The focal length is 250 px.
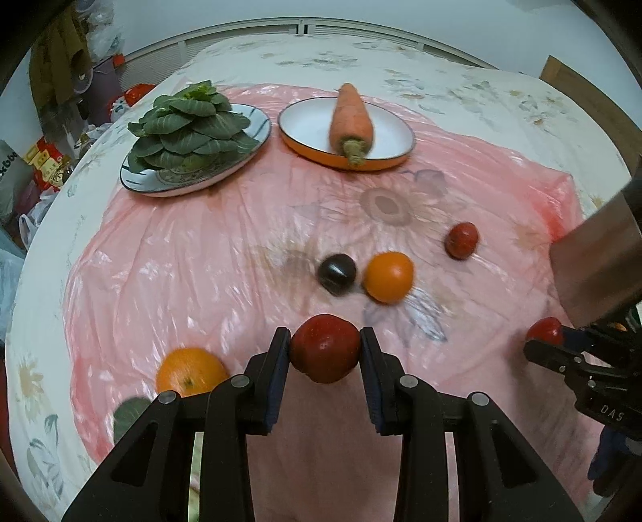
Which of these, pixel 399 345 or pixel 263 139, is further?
pixel 263 139

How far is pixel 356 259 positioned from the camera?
18.8 centimetres

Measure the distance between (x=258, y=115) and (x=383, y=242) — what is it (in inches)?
8.91

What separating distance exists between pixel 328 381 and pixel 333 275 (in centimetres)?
7.6

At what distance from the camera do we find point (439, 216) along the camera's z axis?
0.22 meters

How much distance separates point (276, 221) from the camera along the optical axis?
19.6cm

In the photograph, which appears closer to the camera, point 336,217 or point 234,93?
point 336,217

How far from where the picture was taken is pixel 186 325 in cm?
14.6

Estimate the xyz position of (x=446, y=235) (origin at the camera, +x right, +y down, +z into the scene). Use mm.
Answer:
(118, -34, 211)

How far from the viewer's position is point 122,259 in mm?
159

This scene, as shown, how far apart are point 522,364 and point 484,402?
6.20 inches

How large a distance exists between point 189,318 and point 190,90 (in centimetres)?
21.6

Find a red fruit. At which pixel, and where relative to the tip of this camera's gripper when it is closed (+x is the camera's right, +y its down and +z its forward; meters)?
(325, 347), offset (0.002, -0.002, -0.029)

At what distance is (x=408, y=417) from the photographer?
0.07 m

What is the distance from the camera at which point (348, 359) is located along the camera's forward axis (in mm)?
103

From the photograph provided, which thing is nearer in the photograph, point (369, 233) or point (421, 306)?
point (421, 306)

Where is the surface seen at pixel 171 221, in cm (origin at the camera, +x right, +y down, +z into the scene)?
(-13.5, -4.4, 18.7)

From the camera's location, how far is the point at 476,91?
0.56m
